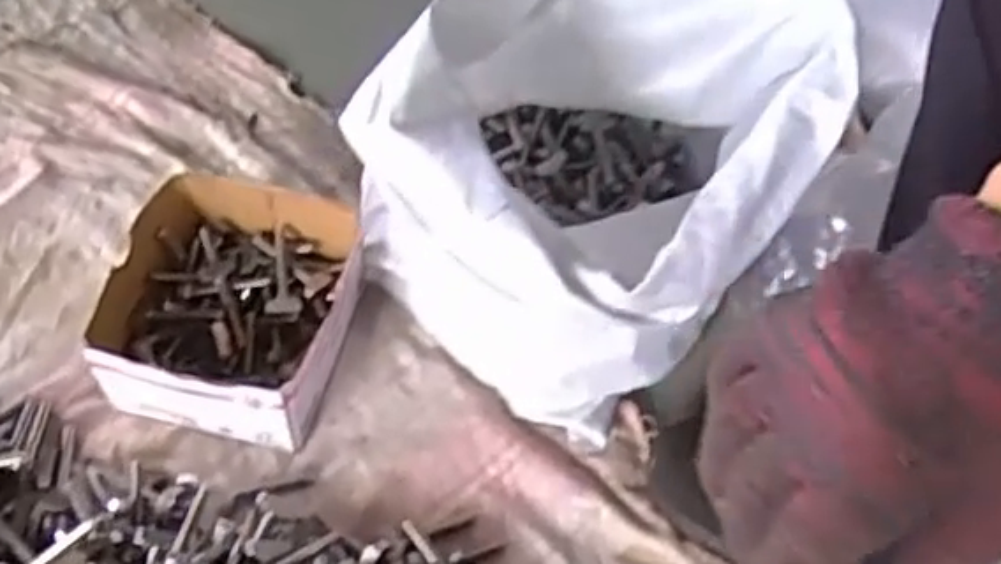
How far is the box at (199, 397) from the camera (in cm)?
69.4
